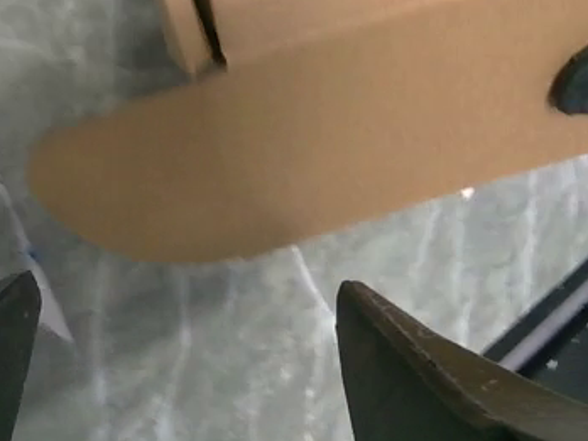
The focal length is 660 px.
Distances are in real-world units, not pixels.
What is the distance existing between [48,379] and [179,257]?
4.9cm

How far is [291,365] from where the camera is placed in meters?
0.229

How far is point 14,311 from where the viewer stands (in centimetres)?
12.7

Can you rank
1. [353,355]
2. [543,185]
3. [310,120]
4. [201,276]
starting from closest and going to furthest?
[353,355], [310,120], [201,276], [543,185]

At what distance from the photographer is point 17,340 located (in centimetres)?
13.0

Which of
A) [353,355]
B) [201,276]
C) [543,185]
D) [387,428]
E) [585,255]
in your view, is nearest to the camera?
[387,428]

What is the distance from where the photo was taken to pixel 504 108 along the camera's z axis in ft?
0.554

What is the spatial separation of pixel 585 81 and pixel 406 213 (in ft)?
0.339

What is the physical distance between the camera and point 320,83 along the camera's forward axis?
0.148 metres

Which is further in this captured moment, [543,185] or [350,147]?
[543,185]

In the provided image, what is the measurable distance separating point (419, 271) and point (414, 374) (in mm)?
175

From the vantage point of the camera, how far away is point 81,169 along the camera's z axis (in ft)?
0.531

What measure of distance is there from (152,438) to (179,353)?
0.026m

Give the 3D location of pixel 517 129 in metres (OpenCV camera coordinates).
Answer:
(0.056, -0.023, 0.174)

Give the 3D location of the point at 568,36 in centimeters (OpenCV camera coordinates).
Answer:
(6.3, -4.2, 16.0)

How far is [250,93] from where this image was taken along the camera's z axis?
0.145 metres

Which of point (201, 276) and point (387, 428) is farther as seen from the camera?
point (201, 276)

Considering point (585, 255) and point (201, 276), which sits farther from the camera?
point (585, 255)

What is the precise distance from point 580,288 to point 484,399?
0.293m

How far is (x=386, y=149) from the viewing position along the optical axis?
166mm

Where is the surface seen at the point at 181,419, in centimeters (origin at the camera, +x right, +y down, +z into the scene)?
(-3.5, 6.2, 20.2)

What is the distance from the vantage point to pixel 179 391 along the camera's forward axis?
0.201m

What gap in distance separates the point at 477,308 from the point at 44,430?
18.9 cm
